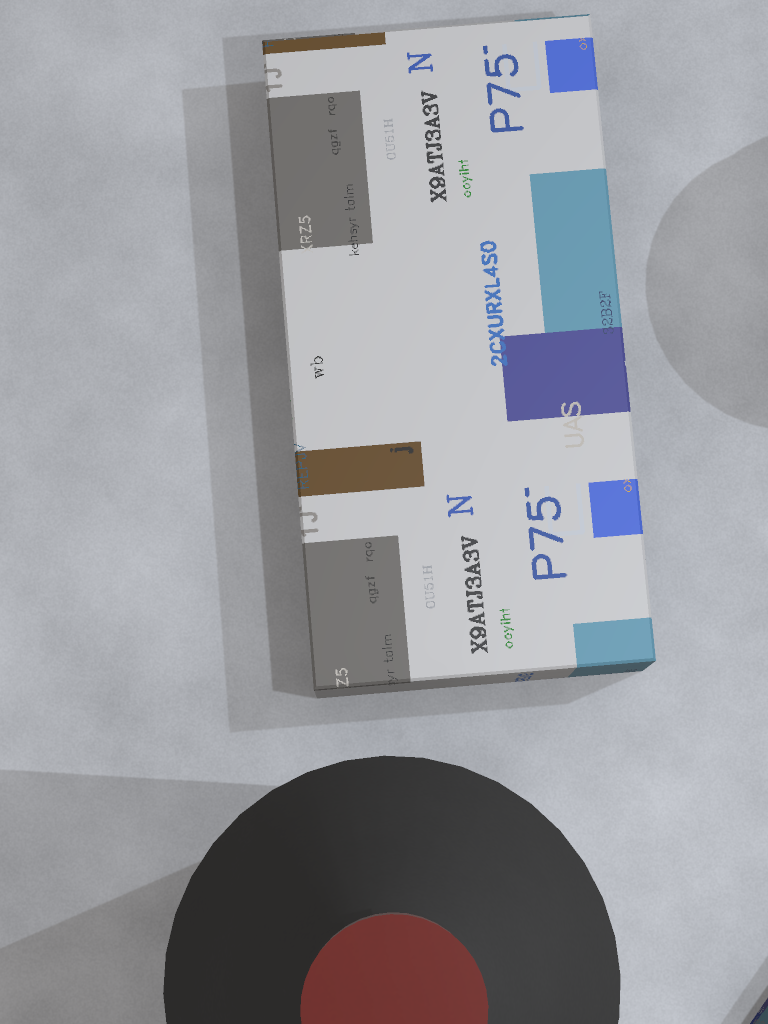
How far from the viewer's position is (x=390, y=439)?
2.198 ft

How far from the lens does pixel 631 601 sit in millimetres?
663

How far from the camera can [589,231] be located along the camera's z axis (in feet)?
2.227

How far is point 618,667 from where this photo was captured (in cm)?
67.4

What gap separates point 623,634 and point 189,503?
0.137m

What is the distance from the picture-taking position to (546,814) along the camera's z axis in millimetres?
691

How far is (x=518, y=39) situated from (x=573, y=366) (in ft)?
0.322

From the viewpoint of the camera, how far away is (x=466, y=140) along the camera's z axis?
0.683 metres

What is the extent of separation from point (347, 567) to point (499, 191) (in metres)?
0.117

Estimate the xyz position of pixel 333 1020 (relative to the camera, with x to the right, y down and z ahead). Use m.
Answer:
(-0.008, 0.081, 0.377)

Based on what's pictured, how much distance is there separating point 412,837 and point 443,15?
0.365 meters

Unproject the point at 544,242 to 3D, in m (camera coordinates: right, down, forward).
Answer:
(0.046, -0.077, 0.678)

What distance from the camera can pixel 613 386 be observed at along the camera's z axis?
26.46 inches

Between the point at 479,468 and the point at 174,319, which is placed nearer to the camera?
the point at 479,468

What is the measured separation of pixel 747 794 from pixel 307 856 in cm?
28.8

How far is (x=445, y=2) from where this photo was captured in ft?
2.386

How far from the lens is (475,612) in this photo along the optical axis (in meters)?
0.663

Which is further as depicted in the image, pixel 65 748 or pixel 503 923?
pixel 65 748

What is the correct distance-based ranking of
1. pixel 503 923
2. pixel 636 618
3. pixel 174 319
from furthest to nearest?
pixel 174 319 → pixel 636 618 → pixel 503 923

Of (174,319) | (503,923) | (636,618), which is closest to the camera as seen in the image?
(503,923)

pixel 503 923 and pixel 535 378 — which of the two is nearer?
pixel 503 923

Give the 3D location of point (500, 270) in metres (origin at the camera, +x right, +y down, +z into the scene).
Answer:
(0.033, -0.069, 0.677)

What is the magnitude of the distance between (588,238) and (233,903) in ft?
0.975
